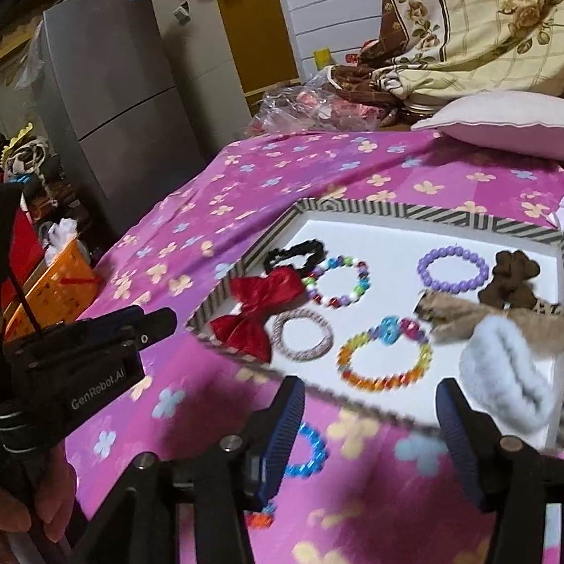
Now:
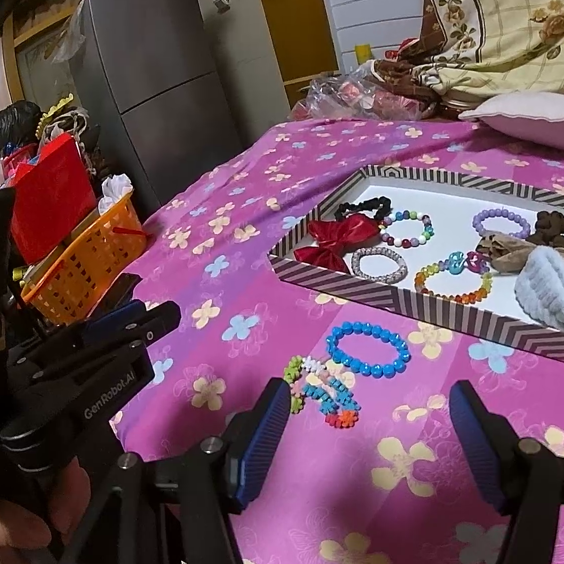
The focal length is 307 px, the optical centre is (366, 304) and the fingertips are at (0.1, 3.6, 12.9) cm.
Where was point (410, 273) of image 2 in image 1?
[334, 346]
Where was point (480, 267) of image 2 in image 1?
[418, 335]
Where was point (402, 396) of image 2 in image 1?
[317, 500]
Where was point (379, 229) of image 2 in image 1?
[306, 285]
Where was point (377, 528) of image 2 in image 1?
out of view
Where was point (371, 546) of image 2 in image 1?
out of view
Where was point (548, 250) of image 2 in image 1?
[500, 322]
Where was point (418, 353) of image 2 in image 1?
[337, 451]
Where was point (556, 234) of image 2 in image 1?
[518, 285]
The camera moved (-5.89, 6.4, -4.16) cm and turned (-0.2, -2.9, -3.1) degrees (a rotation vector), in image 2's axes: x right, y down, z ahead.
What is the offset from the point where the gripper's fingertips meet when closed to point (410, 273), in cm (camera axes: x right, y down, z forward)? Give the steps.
In image 1: (334, 346)
Lens distortion: small
Corrected for the turn = (334, 346) rotated by (0.2, 2.9, 3.1) degrees = (347, 343)
Disparity in y = 343 - 273 = 70 px
Pixels from centre = 343 - 304 = 39 px
Depth = (focal length × move down - pixels from centre × move ahead) / disparity = (307 × 6.4 - 39 × (-4.16)) / 70 = (1964.8 - (-162.24)) / 70 = 2127.04 / 70 = 30.4 cm
Right of the camera = (x - centre x) × depth / focal length = (410 - 366) × 30.4 / 307 = 4.4 cm
Down from the camera = (y - centre y) × depth / focal length = (273 - 304) × 30.4 / 307 = -3.1 cm
Offset = (right, down, depth) - fingertips = (4.4, -3.1, 30.4) - (0.1, 3.6, 12.9) = (4.3, -6.7, 17.5) cm
Between the fingers? no
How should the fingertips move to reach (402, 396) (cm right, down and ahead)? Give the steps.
In image 1: (317, 500)
Lens distortion: too large to triangulate
Estimated depth ≈ 22.4 cm
Right of the camera ≈ 2.7 cm
Down from the camera ≈ 6.9 cm
Offset = (right, down, depth) - fingertips = (2.7, 6.9, 22.4) - (0.1, 3.6, 12.9) = (2.6, 3.3, 9.5) cm
Between the fingers? no
